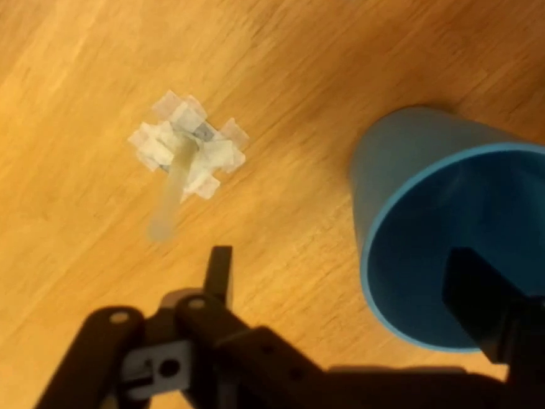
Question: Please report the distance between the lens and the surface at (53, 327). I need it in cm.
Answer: 26.6 cm

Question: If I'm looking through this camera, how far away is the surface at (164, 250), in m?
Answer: 0.243 m

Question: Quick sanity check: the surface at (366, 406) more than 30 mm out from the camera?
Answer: yes

